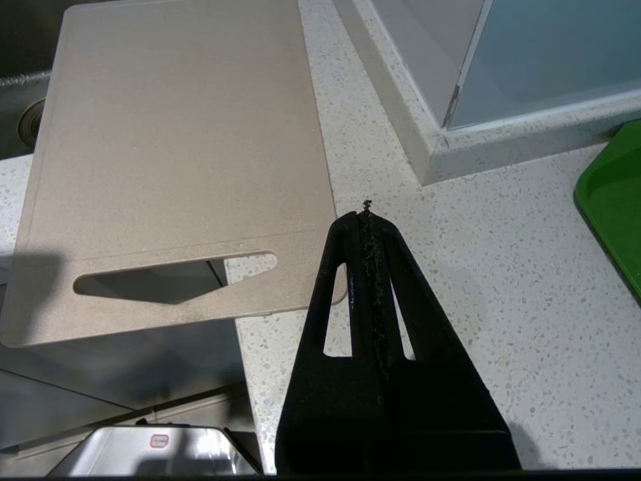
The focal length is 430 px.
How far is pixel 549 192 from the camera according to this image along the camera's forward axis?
348mm

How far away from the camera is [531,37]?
0.858ft

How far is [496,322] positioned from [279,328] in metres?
0.152

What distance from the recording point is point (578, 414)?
0.878ft

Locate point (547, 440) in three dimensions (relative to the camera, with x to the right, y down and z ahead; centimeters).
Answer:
(14.0, 12.3, 26.1)

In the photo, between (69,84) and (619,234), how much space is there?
1.639 ft

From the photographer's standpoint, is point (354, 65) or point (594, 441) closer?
point (594, 441)

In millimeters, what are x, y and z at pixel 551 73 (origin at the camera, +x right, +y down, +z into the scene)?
(160, -115, 296)

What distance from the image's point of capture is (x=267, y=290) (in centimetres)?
31.5

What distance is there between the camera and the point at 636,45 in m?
0.293

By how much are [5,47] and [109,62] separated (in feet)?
1.291

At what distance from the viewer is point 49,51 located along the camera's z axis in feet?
2.254

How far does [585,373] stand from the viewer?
280mm

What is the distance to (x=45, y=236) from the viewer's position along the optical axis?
33.8 centimetres

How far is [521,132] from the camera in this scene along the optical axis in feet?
1.075

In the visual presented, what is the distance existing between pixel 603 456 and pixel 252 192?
29.7 cm

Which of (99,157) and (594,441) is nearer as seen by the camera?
(594,441)

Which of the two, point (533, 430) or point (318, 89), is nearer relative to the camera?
point (533, 430)

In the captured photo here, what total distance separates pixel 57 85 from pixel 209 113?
6.10 inches

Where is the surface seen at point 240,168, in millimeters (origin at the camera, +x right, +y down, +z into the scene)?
(-67, -60, 362)

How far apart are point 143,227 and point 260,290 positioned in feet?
0.354
